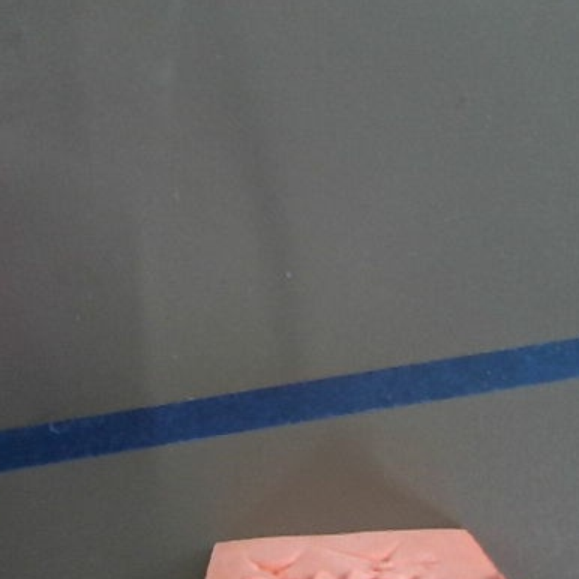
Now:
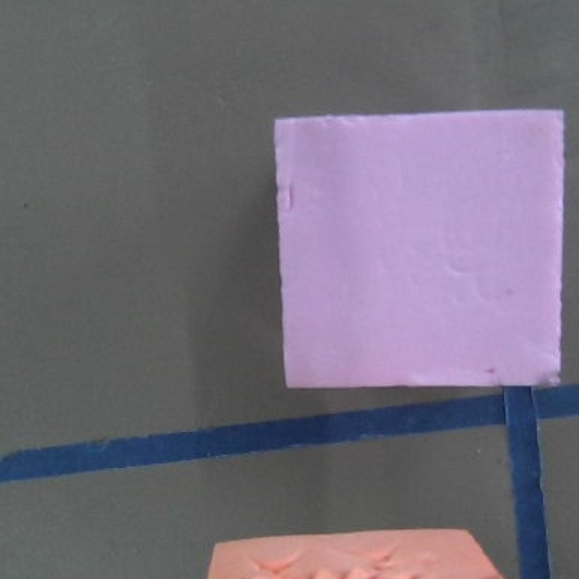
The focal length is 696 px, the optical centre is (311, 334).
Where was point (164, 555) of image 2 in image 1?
out of view
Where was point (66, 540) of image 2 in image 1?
out of view
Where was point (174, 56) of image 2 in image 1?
out of view
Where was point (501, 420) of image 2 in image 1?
out of view
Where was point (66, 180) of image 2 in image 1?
out of view
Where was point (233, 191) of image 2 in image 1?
out of view
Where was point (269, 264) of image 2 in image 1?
out of view
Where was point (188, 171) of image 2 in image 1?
out of view
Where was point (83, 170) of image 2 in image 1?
out of view
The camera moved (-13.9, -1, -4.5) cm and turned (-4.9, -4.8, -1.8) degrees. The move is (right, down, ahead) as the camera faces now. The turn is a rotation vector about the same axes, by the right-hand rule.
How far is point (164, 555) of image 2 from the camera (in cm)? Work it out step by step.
In image 1: out of view, so can't triangulate
Depth ≈ 22.8 cm
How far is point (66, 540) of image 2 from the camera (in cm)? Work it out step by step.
In image 1: out of view, so can't triangulate
Depth ≈ 22.8 cm
